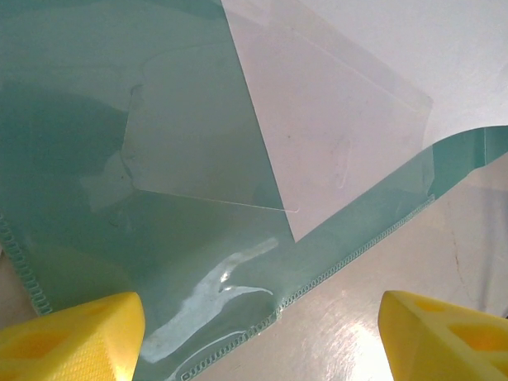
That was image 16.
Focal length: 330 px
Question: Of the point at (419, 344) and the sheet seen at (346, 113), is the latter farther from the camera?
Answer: Yes

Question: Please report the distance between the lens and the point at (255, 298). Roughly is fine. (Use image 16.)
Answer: 0.13 metres

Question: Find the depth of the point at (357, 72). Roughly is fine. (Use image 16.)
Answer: 0.14 metres

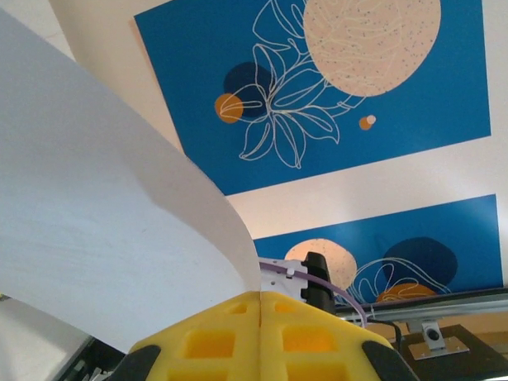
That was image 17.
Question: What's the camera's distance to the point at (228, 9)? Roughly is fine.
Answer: 0.62 metres

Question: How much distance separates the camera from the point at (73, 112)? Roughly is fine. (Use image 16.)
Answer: 0.09 metres

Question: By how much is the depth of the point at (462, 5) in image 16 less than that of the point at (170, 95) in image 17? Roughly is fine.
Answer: 0.51 metres

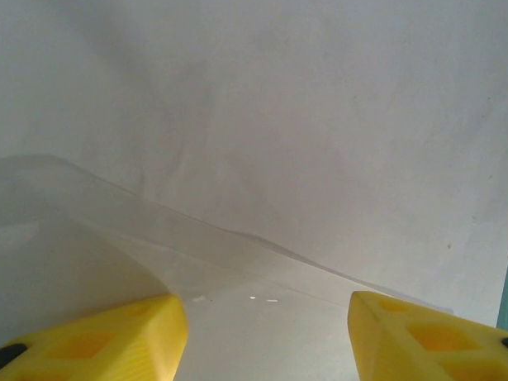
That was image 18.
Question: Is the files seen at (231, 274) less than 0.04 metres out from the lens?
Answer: No

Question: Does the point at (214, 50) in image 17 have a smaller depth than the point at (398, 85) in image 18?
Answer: No

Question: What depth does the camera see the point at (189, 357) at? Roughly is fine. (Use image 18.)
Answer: 0.09 metres

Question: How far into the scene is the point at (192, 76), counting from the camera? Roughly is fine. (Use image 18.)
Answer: 0.08 metres

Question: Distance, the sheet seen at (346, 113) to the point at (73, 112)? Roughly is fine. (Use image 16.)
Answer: 0.11 metres

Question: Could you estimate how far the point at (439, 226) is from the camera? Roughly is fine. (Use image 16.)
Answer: 0.21 metres

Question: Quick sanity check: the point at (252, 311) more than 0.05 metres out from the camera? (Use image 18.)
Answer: Yes

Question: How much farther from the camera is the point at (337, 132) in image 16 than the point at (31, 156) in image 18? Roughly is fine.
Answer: 0.08 metres

